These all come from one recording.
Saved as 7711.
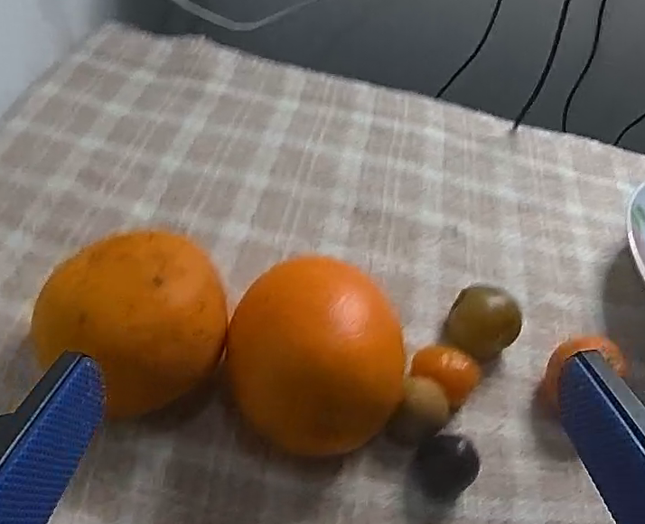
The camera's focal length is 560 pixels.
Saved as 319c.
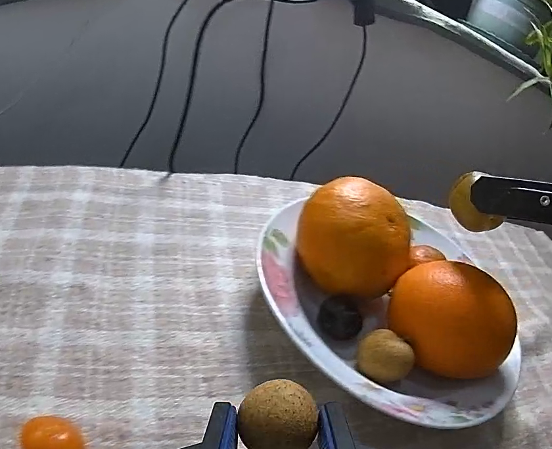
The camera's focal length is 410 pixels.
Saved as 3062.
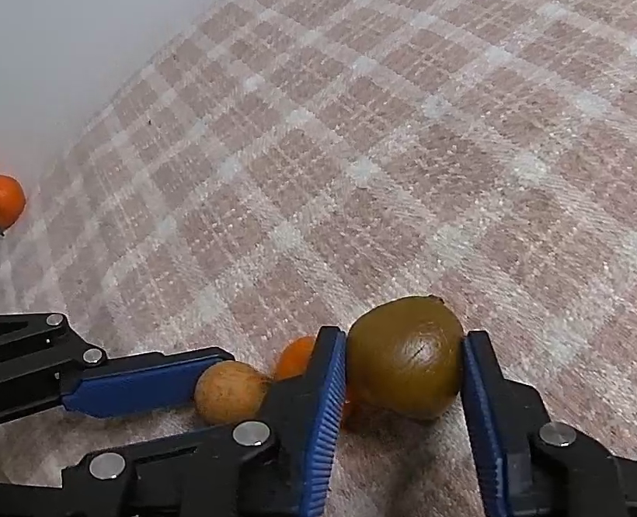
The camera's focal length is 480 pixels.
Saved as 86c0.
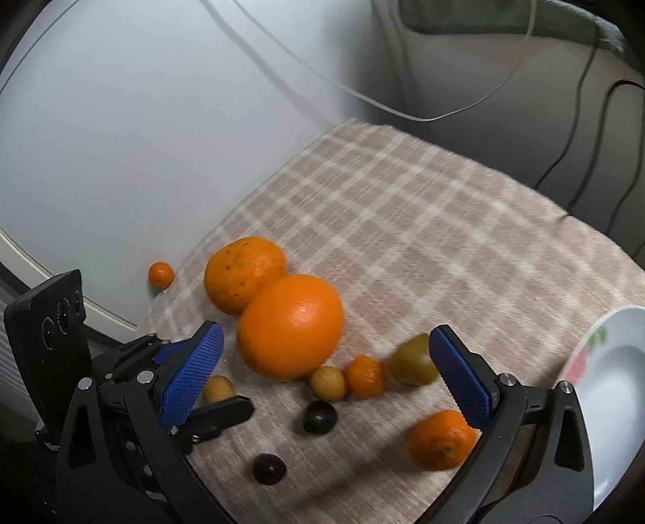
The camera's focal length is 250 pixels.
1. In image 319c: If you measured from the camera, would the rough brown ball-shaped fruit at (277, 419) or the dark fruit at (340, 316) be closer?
rough brown ball-shaped fruit
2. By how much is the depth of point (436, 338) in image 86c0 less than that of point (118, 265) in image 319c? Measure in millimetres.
124
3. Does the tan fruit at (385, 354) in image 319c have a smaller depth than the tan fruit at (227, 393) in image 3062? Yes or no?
No
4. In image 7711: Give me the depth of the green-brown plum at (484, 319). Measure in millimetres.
230
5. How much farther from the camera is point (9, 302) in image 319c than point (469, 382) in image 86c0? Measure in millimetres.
112
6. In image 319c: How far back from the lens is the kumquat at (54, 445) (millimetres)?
117
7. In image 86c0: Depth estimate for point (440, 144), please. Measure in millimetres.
399
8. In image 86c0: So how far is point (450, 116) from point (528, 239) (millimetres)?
289
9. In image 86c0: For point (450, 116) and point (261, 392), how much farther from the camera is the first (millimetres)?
168
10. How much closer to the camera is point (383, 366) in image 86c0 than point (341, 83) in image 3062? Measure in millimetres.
60
